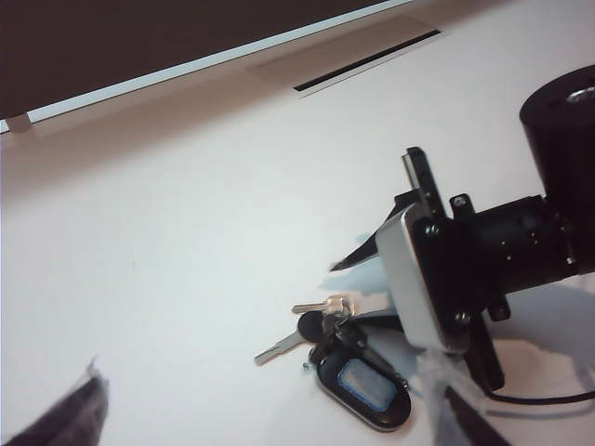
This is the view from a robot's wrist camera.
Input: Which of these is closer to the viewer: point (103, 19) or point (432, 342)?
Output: point (432, 342)
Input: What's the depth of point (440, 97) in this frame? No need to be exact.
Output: 61 centimetres
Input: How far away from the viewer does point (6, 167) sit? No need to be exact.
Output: 44 centimetres
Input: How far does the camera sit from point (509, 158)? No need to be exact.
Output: 51 centimetres
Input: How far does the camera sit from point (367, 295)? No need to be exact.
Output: 35 centimetres
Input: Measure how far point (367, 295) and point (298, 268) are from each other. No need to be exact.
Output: 6 centimetres
